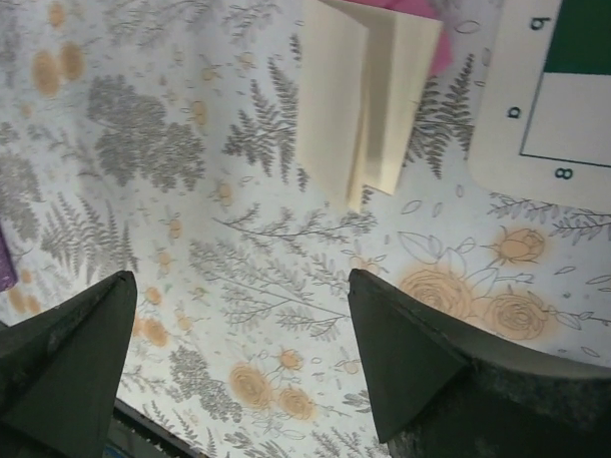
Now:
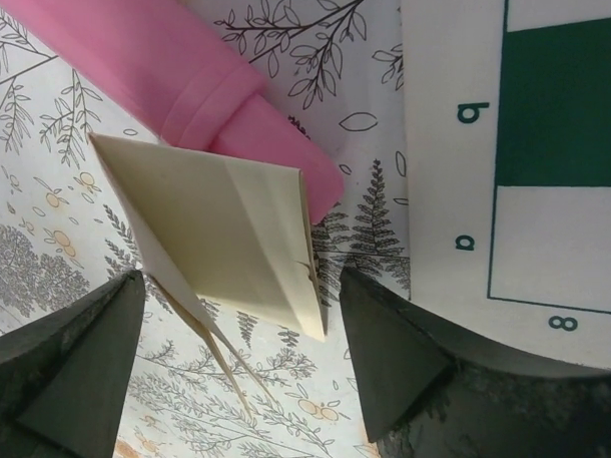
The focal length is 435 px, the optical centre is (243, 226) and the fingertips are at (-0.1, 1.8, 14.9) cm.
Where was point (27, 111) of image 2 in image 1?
[222, 1]
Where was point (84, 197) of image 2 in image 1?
[237, 73]
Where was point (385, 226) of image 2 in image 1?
[463, 102]
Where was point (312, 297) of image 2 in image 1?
[400, 155]
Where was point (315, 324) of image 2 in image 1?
[391, 181]
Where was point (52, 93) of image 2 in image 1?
out of view
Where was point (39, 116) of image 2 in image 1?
[229, 6]
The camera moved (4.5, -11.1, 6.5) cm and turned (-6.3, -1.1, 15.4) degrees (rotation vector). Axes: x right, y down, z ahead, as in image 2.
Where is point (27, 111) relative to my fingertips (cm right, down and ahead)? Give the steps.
In image 1: (222, 1)
Lens distortion: small
Without the rotation = (222, 1) rotated by (6.3, 1.1, -15.4) degrees = (160, -49)
Parallax in y = -49 - 111 = -160 px
Pixels from centre = -49 - 226 = -275 px
Depth = (focal length * move down - pixels from centre * move ahead) / parallax = (435 * (-11.1) - (-275) * 6.5) / (-160) = (-4828.5 - (-1787.5)) / (-160) = -3041 / (-160) = 19.0 cm
Right of the camera = (x - centre x) * depth / focal length = (27 - 243) * 19.0 / 435 = -9.4 cm
Down from the camera = (y - centre y) * depth / focal length = (111 - 226) * 19.0 / 435 = -5.0 cm
Offset = (right, down, depth) - fingertips = (-9.4, -5.0, 19.0) - (-0.1, 1.8, 14.9) = (-9.3, -6.8, 4.1) cm
Between the fingers? no
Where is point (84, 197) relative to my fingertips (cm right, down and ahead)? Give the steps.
In image 1: (237, 73)
Lens distortion: small
Without the rotation = (237, 73) rotated by (6.3, 1.1, -15.4) degrees = (196, 24)
Parallax in y = 24 - 197 = -173 px
Pixels from centre = 24 - 226 = -202 px
Depth = (focal length * move down - pixels from centre * move ahead) / parallax = (435 * (-11.1) - (-202) * 6.5) / (-173) = (-4828.5 - (-1313)) / (-173) = -3515.5 / (-173) = 20.3 cm
Right of the camera = (x - centre x) * depth / focal length = (84 - 243) * 20.3 / 435 = -7.4 cm
Down from the camera = (y - centre y) * depth / focal length = (197 - 226) * 20.3 / 435 = -1.4 cm
Offset = (right, down, depth) - fingertips = (-7.4, -1.4, 20.3) - (-0.1, 1.8, 14.9) = (-7.3, -3.2, 5.4) cm
Between the fingers? no
